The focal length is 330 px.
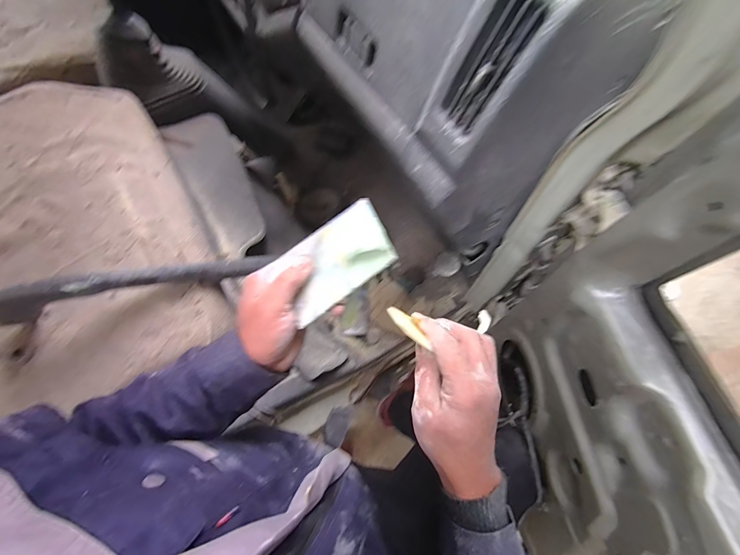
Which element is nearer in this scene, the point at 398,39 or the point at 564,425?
the point at 398,39

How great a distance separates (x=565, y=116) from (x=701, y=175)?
138 millimetres

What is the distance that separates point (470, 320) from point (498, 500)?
28.06 inches

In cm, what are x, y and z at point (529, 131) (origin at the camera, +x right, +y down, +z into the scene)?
(16.8, -15.4, 34.5)

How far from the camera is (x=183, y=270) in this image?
1.497 feet

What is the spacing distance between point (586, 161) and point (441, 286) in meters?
0.55

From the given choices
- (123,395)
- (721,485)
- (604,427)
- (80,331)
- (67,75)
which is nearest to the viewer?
(721,485)

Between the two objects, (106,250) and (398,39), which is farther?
(106,250)

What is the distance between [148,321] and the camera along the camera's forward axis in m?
0.46

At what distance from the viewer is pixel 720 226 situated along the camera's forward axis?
0.27 m

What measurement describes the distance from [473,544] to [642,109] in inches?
16.92

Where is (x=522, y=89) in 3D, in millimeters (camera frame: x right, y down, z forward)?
(130, -161, 280)

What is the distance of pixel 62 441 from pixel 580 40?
0.51 m

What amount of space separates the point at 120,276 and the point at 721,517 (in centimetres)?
65.7

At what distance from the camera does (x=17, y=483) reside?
0.709 feet

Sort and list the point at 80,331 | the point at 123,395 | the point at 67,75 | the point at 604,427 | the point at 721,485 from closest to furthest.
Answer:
the point at 721,485 → the point at 123,395 → the point at 604,427 → the point at 80,331 → the point at 67,75

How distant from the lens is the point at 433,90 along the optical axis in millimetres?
341

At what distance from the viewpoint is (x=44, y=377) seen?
1.468 feet

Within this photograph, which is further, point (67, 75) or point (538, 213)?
point (67, 75)

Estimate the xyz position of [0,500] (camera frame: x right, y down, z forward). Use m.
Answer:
(-0.230, 0.138, 0.204)

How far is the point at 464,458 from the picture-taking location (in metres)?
0.30

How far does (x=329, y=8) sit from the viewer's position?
0.45m

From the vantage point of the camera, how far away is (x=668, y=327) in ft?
1.17
